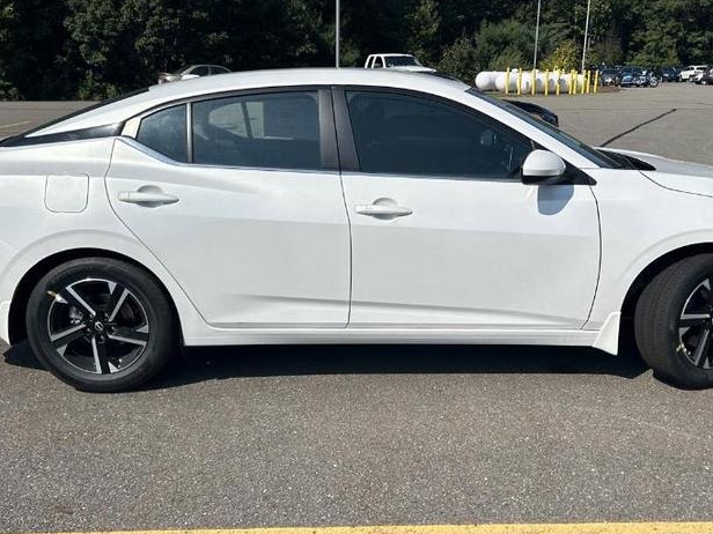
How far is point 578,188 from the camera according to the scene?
13.2 ft

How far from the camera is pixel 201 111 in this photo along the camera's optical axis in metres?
4.23

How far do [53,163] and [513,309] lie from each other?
2365 mm

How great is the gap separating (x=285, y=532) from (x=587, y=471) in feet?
4.19

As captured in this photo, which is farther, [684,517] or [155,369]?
[155,369]

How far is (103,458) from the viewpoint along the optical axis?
3.66 metres

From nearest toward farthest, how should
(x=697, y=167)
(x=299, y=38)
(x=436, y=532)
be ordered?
1. (x=436, y=532)
2. (x=697, y=167)
3. (x=299, y=38)

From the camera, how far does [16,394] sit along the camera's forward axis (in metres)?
4.34

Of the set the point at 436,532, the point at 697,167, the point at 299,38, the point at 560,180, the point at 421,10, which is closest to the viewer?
the point at 436,532

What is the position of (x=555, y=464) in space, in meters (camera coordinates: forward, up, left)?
(3.51, -0.83, -0.84)

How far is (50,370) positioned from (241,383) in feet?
3.11

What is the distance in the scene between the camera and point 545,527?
9.98 ft

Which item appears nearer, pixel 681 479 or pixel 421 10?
pixel 681 479

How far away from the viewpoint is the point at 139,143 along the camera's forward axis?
13.8ft

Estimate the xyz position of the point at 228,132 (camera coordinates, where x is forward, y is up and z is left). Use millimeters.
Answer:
(4218, 671, 633)

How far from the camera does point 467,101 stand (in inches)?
164

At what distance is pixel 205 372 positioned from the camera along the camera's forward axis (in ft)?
15.1

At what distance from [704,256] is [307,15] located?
146ft

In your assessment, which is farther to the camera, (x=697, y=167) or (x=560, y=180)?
(x=697, y=167)

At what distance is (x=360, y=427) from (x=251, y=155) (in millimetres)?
1424

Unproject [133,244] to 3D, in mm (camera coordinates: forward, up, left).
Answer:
(4118, 109, 1069)

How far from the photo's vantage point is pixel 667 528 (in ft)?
9.88

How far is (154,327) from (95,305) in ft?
1.02
